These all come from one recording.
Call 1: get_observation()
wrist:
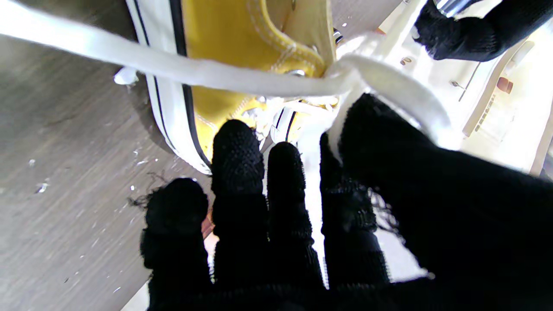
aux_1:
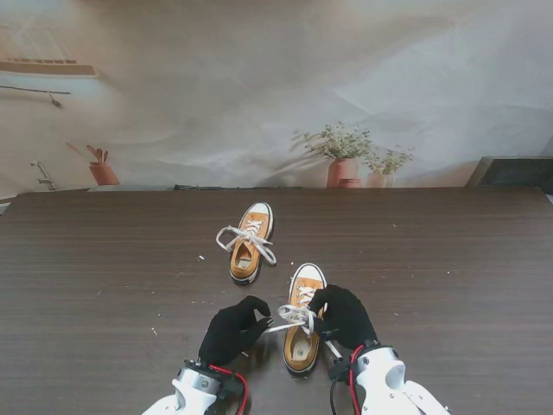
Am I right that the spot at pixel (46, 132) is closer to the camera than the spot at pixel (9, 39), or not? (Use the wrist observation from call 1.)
no
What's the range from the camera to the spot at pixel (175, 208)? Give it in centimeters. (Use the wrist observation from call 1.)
around 8.3 cm
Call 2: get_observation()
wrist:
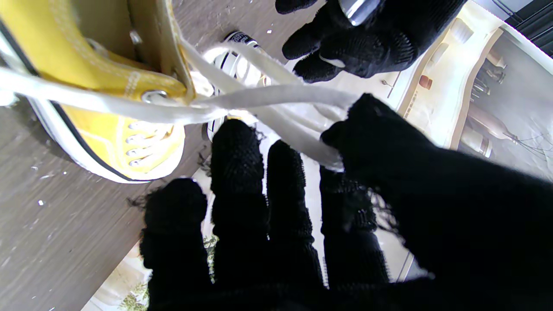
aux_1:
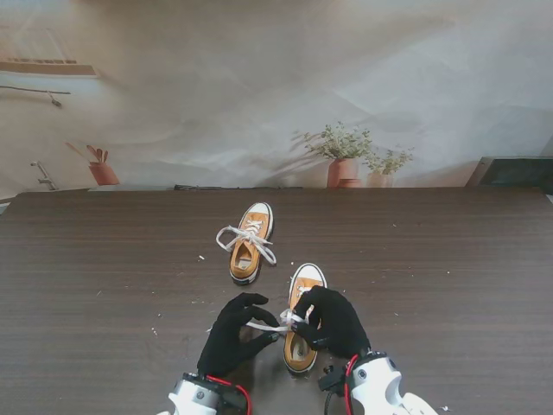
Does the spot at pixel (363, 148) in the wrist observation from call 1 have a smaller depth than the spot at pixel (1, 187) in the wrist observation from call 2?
yes
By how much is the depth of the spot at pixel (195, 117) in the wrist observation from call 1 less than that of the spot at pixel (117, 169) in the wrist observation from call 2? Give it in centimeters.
5.5 cm
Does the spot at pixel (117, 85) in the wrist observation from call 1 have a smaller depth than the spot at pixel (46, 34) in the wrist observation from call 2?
no
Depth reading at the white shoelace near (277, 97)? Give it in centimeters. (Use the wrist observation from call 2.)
around 11.3 cm
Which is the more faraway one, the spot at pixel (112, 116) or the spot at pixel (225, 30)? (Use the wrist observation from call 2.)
the spot at pixel (225, 30)
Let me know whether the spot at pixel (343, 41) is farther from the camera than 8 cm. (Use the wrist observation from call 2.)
yes
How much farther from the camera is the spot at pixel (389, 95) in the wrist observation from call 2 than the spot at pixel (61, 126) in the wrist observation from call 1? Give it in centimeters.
55.9 cm
